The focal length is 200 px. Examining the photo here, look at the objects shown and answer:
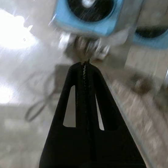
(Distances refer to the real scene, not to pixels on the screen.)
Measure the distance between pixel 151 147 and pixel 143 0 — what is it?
15.47 inches

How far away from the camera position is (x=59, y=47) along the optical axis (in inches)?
19.64

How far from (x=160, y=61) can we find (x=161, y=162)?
18.62 inches

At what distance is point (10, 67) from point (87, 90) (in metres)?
0.423

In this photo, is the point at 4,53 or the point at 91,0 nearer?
the point at 91,0

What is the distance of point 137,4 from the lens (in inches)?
19.09

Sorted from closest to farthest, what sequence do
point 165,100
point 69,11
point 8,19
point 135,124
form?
point 165,100 → point 69,11 → point 8,19 → point 135,124

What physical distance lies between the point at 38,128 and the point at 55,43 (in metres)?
0.237

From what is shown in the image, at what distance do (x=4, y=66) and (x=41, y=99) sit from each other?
0.418 ft

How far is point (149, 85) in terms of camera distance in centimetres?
24.5

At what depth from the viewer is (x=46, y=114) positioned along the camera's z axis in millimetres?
537

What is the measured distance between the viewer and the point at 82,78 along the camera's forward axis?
11.3cm

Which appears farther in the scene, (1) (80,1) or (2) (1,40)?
(2) (1,40)

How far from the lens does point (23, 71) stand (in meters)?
0.493

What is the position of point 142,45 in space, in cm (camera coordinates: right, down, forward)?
(7.5, -5.0, 26.4)

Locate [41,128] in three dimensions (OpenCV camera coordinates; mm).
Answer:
(-120, 122, 543)

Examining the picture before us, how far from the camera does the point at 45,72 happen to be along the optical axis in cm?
50.8

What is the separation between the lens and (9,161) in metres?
0.547

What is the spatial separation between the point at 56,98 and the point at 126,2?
0.974 ft

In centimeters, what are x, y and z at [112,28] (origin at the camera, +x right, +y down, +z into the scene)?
(4.6, -9.1, 33.0)

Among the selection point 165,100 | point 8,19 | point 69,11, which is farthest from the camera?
point 8,19

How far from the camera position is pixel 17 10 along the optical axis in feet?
1.484
